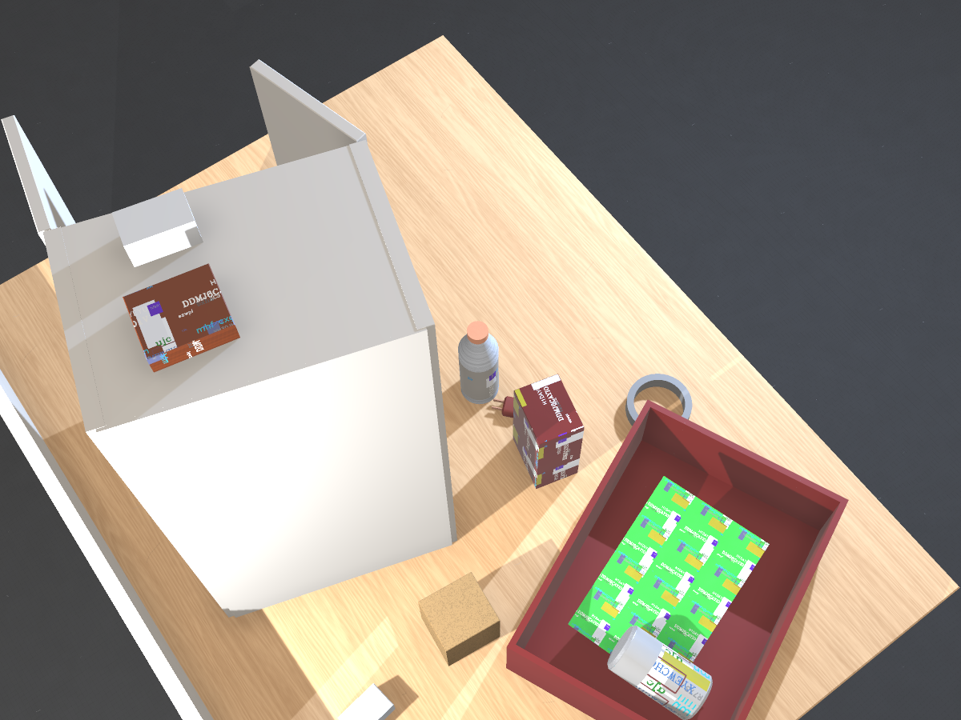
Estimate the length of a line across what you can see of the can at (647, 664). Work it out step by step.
True span ≈ 12.9 cm
Edge pixels: (617, 643), (703, 702)
Apparent span = √((703 − 617)² + (702 − 643)²) = 104 px
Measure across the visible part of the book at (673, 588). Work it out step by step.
True span ≈ 16.1 cm
Edge pixels: (615, 550), (720, 618)
Apparent span = √((720 − 615)² + (618 − 550)²) = 125 px
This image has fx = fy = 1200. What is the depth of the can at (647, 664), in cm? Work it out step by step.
Distance from the camera = focal length × true span / apparent span = 1200 × 12.9 / 104 = 148.8 cm
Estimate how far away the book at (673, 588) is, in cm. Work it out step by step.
Distance from the camera = focal length × true span / apparent span = 1200 × 16.1 / 125 = 154.6 cm
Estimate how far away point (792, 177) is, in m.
2.984
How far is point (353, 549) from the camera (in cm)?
159.6
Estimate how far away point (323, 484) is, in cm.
137.6
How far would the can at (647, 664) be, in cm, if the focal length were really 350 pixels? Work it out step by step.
Distance from the camera = focal length × true span / apparent span = 350 × 12.9 / 104 = 43.4 cm
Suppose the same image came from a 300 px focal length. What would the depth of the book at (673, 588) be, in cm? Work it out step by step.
Distance from the camera = focal length × true span / apparent span = 300 × 16.1 / 125 = 38.6 cm
